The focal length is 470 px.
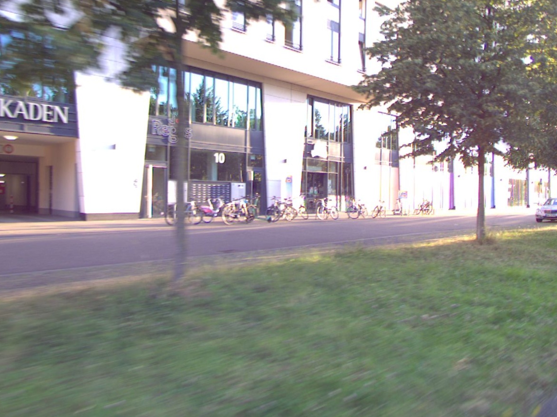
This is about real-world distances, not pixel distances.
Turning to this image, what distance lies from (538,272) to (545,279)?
1.42 ft

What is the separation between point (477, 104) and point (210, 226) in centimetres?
961

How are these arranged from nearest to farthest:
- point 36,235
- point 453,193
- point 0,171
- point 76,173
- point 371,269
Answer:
point 371,269 < point 36,235 < point 76,173 < point 0,171 < point 453,193

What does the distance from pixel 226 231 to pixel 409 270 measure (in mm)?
8671

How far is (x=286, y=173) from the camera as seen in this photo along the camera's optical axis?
2643 cm

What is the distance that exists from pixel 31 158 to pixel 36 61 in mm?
22835

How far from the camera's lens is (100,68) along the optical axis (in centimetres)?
447

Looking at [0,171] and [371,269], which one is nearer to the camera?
[371,269]

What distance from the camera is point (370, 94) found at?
13.4 m

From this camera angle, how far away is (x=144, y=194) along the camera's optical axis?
73.4 feet

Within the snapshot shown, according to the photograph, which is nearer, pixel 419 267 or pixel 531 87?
pixel 419 267

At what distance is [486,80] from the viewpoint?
38.5 ft

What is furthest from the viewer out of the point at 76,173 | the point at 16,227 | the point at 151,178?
the point at 151,178

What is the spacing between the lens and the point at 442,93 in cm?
1150

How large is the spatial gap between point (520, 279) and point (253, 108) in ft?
63.5

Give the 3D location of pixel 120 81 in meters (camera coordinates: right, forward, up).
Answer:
(-1.68, 4.92, 1.31)

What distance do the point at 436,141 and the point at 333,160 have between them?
59.8 feet

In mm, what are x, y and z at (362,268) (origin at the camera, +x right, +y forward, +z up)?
(1402, 8097, -966)

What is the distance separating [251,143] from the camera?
24.7 metres

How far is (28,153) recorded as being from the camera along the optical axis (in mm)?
21491

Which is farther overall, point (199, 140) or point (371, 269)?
point (199, 140)

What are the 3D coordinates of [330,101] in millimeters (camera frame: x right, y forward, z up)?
(3555, 32786, 7175)

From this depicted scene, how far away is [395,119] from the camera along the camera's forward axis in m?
12.4
